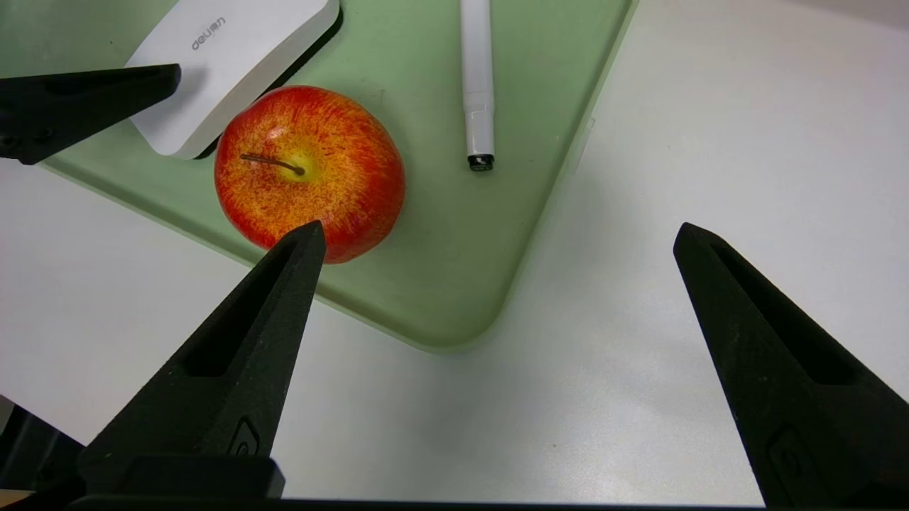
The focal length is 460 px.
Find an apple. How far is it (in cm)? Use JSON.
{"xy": [307, 160], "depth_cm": 18.9}
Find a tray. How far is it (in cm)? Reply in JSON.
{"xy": [424, 288], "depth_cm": 24.1}
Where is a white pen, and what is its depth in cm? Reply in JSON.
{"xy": [481, 43], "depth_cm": 22.9}
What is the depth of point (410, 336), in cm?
24.1
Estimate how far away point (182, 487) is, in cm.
5.3
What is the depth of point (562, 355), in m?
0.228
